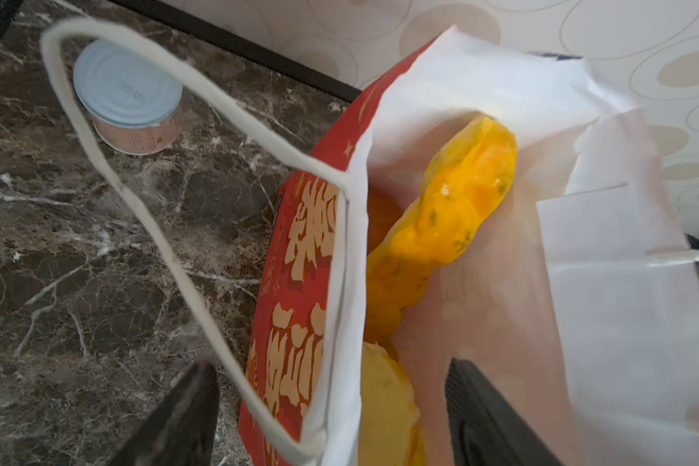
Check whether the paper bag located at 297,276 sits less than 0.08 m away from the jaw tips. Yes or no?
=> No
